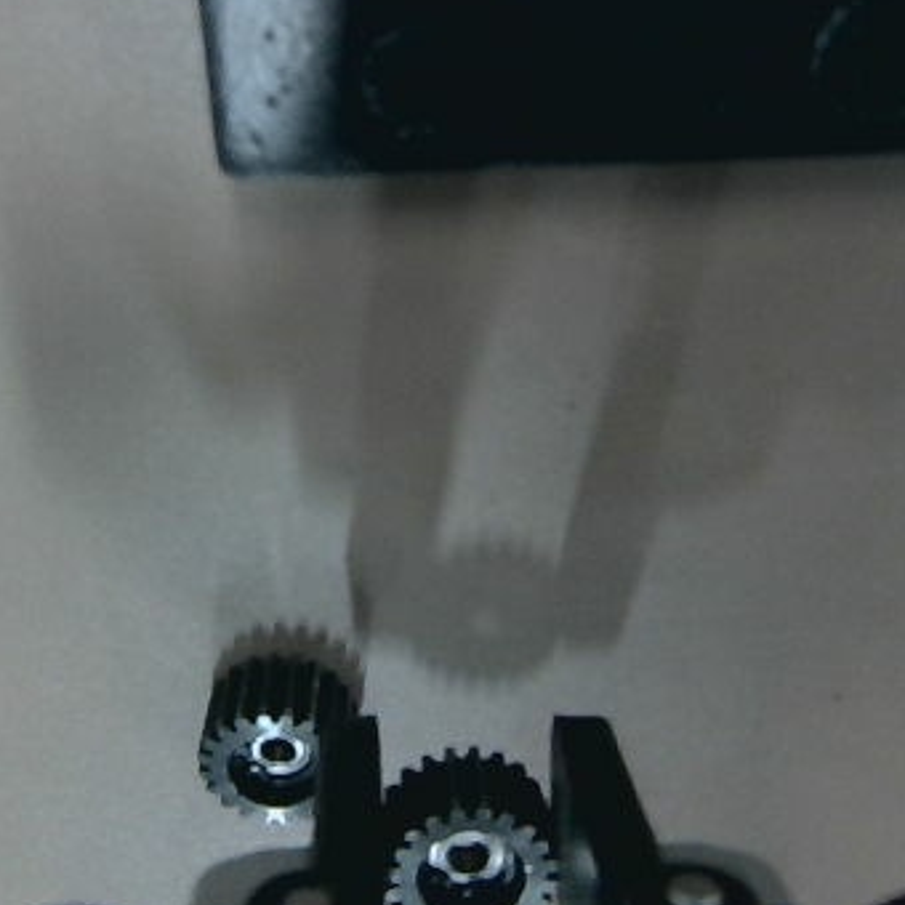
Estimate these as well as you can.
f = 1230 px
<question>How does the arm need to move the fingertips, in the gripper frame, to reach the gear @ (461, 874)?</question>
<answer>0.1 cm left, then 0.4 cm down, then 1.3 cm back</answer>
